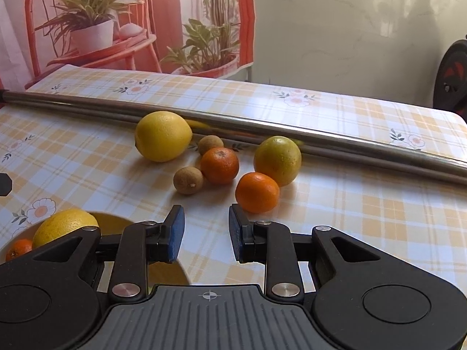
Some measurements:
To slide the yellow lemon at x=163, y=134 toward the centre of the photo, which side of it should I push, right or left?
left
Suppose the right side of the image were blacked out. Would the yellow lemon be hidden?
no
